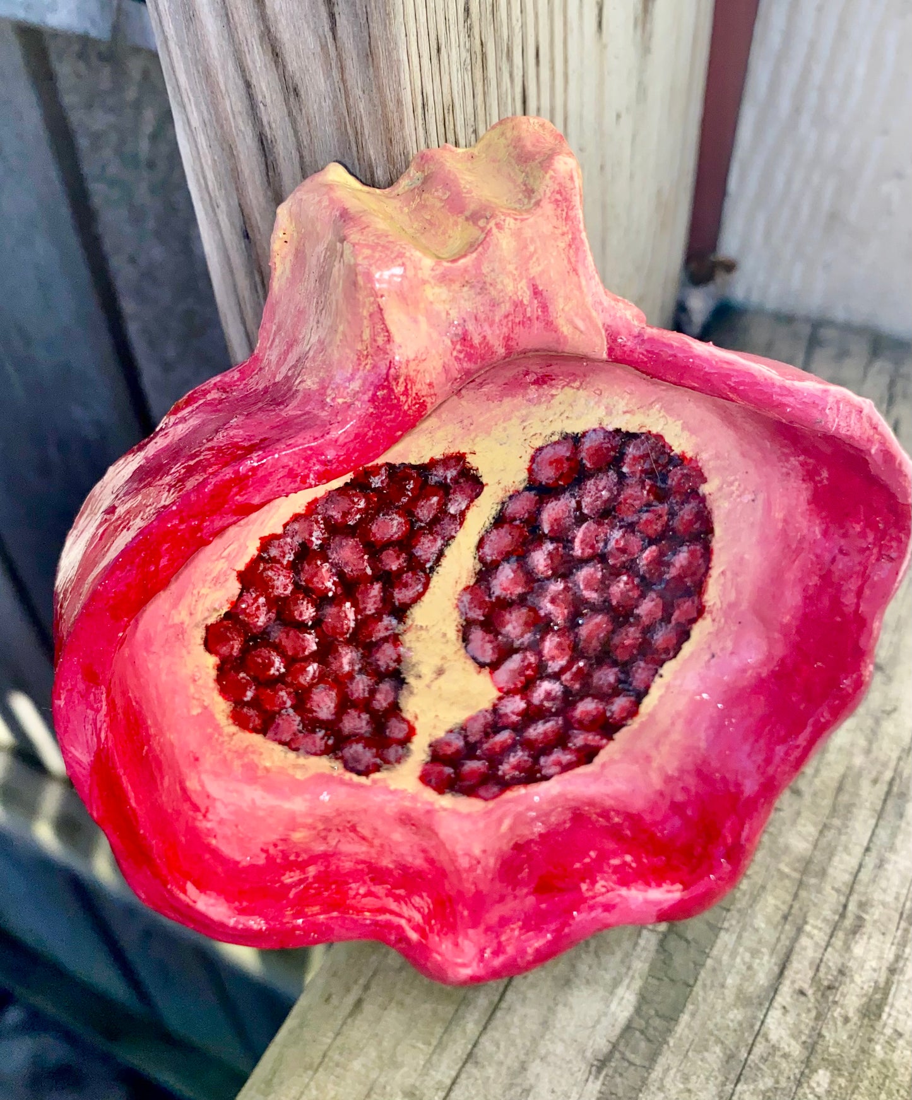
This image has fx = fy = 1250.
The z-distance from the camera to the ceramic pomegranate sculpture is 253 mm.
The 3D distance between the ceramic pomegranate sculpture seen at x=464, y=588 and the surface at x=587, y=0 comes to 124 mm.
From the lens, the surface at x=587, y=0 is about 259 mm away.
Checking the surface at x=382, y=60 against the surface at x=440, y=882, the farther from the camera turns out to be the surface at x=440, y=882.
The straight-line distance between the surface at x=382, y=60 and the surface at x=766, y=574 is 128 mm.
